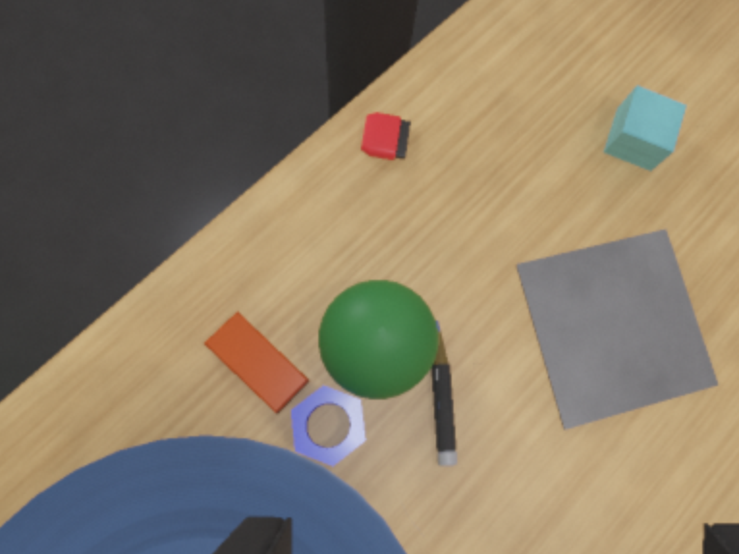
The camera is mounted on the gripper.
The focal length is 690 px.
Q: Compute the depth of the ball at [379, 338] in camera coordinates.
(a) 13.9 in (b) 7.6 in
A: (a)
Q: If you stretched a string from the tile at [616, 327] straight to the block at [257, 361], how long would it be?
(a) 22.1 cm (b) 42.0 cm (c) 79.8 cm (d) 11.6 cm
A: (a)
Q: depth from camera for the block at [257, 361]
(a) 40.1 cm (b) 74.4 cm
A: (a)
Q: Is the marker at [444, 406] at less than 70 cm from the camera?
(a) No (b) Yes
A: (b)
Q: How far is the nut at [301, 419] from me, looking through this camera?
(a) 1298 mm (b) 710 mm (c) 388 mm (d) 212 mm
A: (c)
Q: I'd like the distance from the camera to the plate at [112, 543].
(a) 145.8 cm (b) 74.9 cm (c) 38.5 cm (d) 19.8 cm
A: (c)
